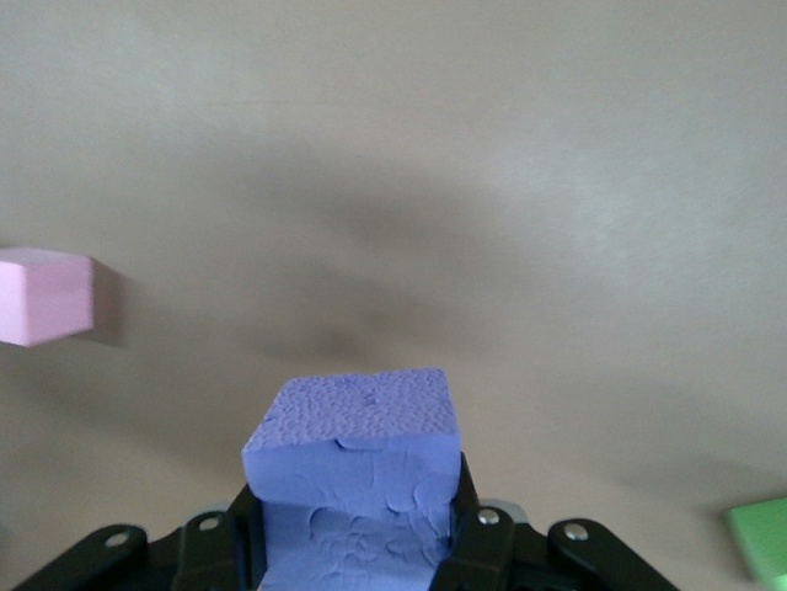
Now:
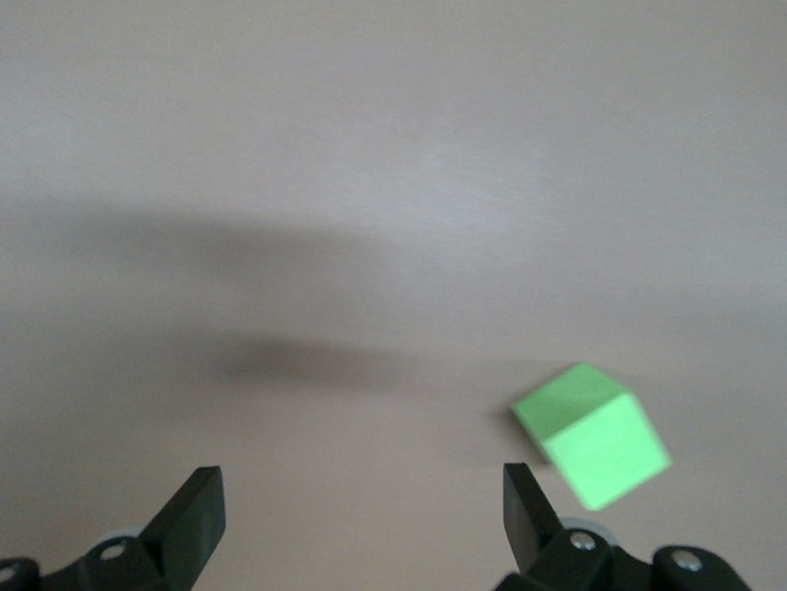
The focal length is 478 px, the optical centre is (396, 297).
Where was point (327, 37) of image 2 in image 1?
[620, 107]
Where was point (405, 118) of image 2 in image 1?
[685, 197]
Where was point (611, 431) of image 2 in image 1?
out of view
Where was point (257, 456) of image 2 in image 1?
hidden
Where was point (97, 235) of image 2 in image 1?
[365, 265]
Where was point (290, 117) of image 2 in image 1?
[564, 182]
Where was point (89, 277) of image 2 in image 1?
[351, 299]
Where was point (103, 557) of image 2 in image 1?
on the gripper
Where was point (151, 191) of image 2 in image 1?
[419, 234]
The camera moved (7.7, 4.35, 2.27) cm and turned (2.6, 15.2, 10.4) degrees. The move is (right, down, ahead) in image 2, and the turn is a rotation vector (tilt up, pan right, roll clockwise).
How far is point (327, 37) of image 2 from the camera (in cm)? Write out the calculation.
In image 1: (620, 107)
Lens distortion: small
Without the rotation = (620, 107) rotated by (-2.6, -15.2, -10.4) degrees = (446, 121)
Shift in x = 446 - 327 = 119 px
Pixels from centre = 446 - 396 = 50 px
Depth = (focal length · move right - pixels from centre · move ahead) / shift = (478 · 7.7 - 50 · 2.27) / 119 = (3680.6 - 113.5) / 119 = 3567.1 / 119 = 30.0 cm
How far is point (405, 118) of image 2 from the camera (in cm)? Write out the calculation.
In image 1: (685, 197)
Lens distortion: small
Without the rotation = (685, 197) rotated by (-2.6, -15.2, -10.4) degrees = (514, 195)
Shift in x = 514 - 405 = 109 px
Pixels from centre = 514 - 396 = 118 px
Depth = (focal length · move right - pixels from centre · move ahead) / shift = (478 · 7.7 - 118 · 2.27) / 109 = (3680.6 - 267.86) / 109 = 3412.74 / 109 = 31.3 cm
